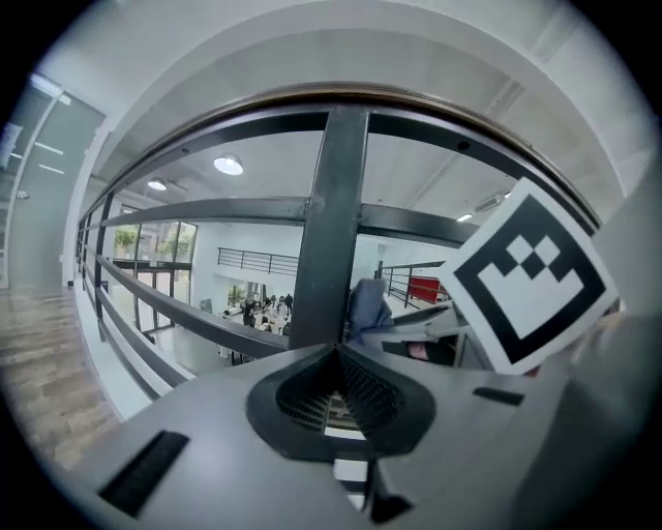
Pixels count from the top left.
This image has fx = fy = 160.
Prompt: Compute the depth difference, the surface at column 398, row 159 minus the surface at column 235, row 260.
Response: Approximately -12.1 feet.

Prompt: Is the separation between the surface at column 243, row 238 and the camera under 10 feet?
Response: no

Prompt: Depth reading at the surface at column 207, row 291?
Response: Roughly 22.3 feet.

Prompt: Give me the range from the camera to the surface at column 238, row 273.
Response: The depth is 23.3 feet.

